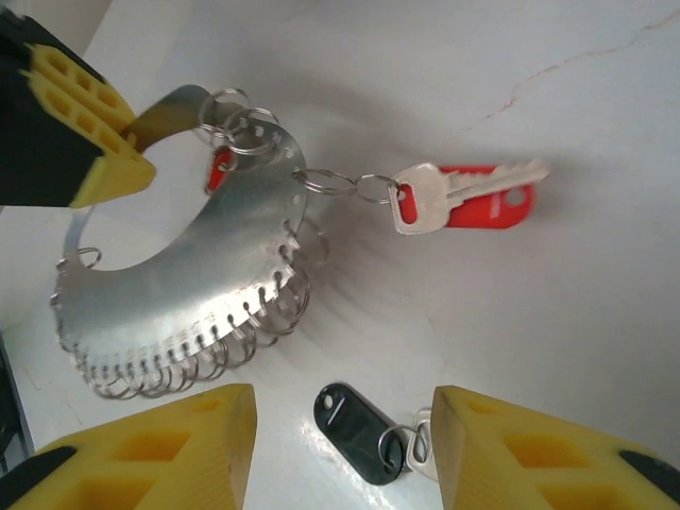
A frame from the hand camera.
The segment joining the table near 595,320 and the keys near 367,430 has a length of 4 inches.
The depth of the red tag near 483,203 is 5 inches.
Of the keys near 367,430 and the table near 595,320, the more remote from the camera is the keys.
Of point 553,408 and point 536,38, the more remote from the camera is point 536,38.
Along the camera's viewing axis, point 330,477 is 7 inches out.
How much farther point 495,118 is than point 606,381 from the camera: 2 inches.
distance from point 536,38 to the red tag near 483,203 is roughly 4 inches
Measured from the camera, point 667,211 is 5 inches away.
